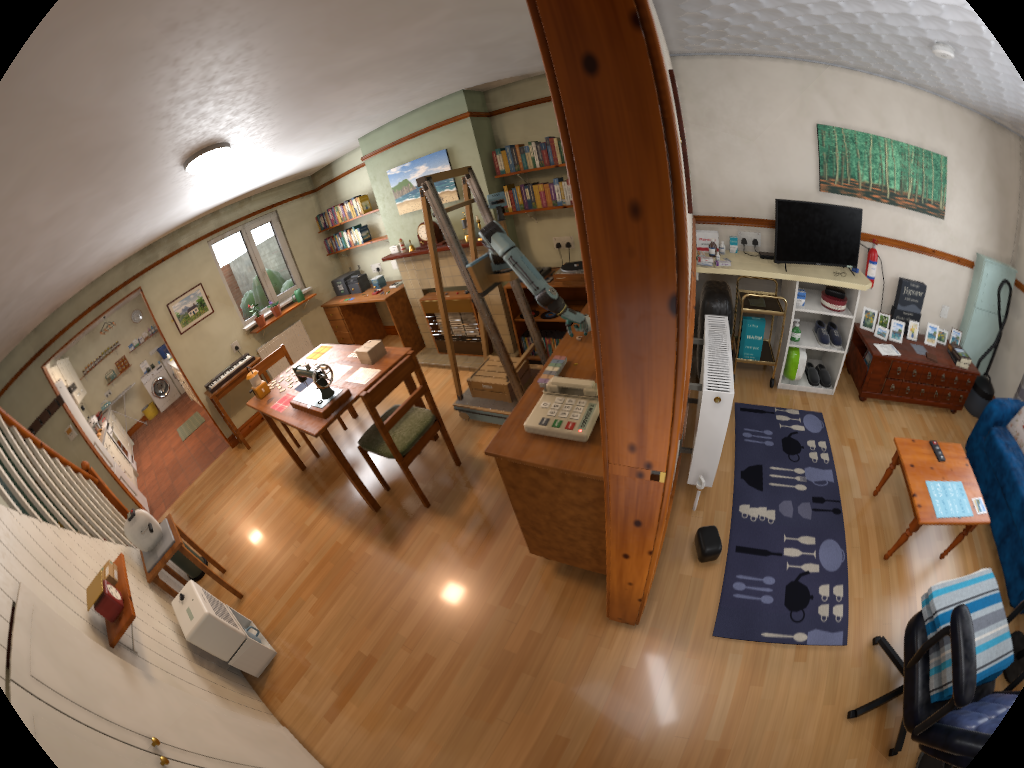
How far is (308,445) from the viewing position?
2.609 metres

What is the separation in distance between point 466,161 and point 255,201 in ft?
8.637

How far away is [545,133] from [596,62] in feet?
8.230

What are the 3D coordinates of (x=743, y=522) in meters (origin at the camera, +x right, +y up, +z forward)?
(1.187, -0.710, 1.477)

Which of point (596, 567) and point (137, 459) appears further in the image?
point (137, 459)

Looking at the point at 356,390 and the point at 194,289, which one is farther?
the point at 194,289

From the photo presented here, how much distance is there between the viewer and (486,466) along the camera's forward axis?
7.452 feet

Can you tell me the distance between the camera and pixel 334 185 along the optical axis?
135.64 inches

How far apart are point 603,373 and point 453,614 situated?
1.501 meters

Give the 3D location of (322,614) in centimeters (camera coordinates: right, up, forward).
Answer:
(-105.6, -128.5, 151.4)

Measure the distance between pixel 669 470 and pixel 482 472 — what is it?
1.709 meters

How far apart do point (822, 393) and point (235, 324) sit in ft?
18.047

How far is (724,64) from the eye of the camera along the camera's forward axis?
138.0 cm

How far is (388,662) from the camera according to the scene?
127.5cm

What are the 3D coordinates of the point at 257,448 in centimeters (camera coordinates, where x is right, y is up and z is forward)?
(-263.1, -66.7, 301.9)

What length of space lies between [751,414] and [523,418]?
1.770 m

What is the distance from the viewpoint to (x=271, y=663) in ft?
4.043

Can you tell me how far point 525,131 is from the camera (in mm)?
2327

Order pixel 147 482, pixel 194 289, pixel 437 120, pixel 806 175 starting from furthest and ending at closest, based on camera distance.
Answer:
pixel 147 482
pixel 194 289
pixel 437 120
pixel 806 175

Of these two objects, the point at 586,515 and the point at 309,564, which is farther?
the point at 309,564

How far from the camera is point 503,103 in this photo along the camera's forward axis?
7.326 feet

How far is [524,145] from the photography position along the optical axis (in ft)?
7.706

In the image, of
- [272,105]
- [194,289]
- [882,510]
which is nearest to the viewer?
[272,105]
